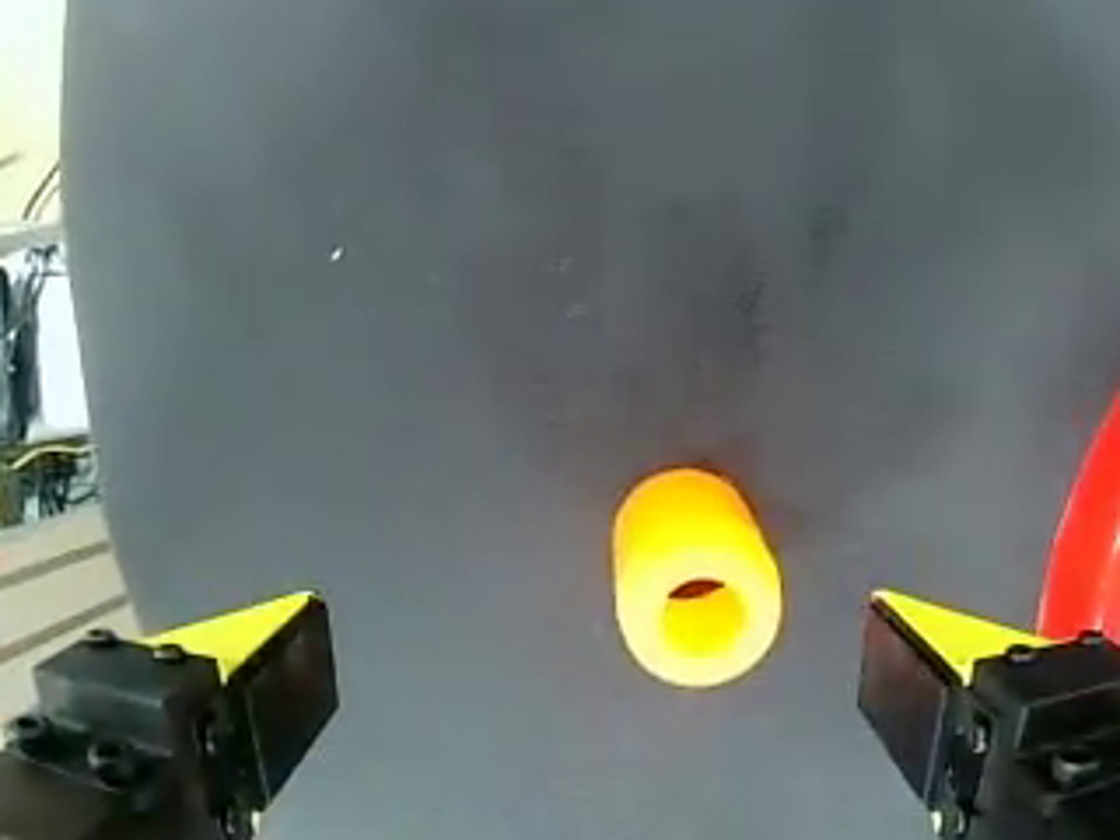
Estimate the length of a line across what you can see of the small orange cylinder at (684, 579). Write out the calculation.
Actual size ≈ 2.6 cm
Edge pixels: (614, 579), (778, 579)
Apparent size = 778 - 614 = 164 px
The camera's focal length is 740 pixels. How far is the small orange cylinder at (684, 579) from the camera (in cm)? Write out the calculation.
Distance = focal length × actual size / apparent size = 740 × 2.6 / 164 = 11.7 cm
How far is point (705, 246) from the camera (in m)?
0.165
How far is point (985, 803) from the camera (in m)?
0.061
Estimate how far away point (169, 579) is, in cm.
17.0
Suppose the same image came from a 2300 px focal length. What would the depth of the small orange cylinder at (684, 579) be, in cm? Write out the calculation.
Distance = focal length × actual size / apparent size = 2300 × 2.6 / 164 = 36.5 cm
